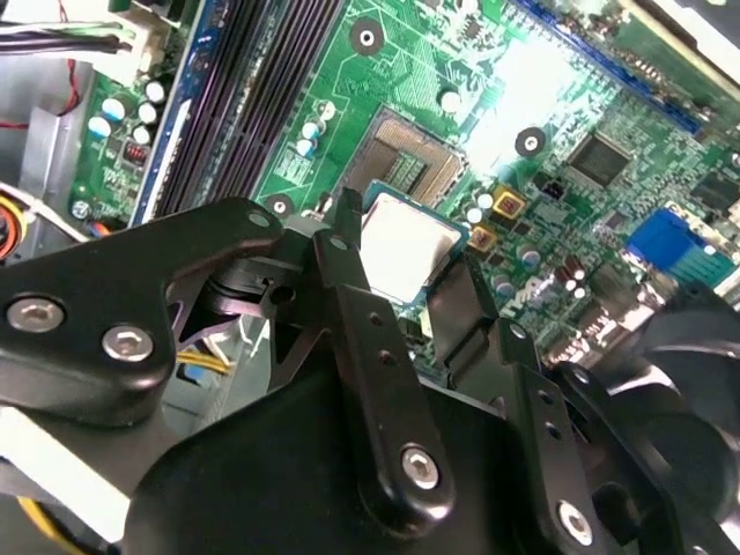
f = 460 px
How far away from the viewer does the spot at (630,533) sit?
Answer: Roughly 0.092 m.
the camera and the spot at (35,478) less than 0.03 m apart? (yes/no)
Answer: No.
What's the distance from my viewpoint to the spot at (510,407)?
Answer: Roughly 0.092 m.
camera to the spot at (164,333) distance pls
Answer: Roughly 0.068 m.
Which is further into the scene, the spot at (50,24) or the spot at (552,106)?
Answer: The spot at (552,106).
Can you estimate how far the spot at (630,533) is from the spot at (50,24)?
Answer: Roughly 0.188 m.
